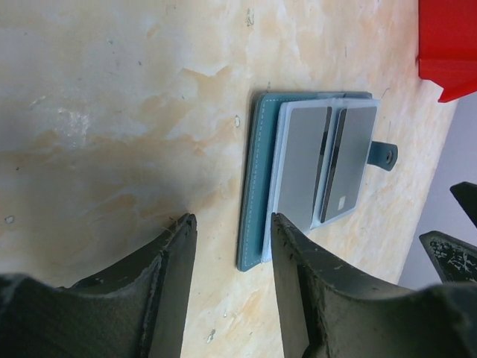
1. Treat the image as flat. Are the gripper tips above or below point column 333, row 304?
above
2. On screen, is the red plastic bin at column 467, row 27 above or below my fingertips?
above
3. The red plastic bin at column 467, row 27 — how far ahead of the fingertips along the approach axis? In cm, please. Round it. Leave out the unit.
21
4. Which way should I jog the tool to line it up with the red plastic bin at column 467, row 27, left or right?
right
